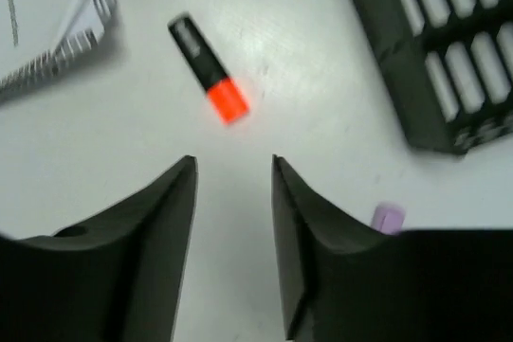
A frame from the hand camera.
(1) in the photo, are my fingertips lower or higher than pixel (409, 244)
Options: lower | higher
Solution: higher
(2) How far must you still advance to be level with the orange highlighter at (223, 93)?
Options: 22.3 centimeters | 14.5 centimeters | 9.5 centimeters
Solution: 14.5 centimeters
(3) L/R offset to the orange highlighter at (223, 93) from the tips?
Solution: 1.8 centimeters to the left
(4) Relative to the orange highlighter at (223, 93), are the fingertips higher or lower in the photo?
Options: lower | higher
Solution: lower
